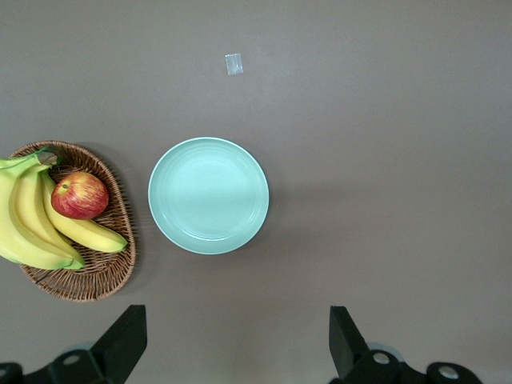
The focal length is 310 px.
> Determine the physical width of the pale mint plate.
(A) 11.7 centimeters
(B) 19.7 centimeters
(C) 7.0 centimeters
(B)
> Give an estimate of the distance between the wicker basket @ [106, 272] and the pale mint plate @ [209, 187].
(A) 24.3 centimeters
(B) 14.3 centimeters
(A)
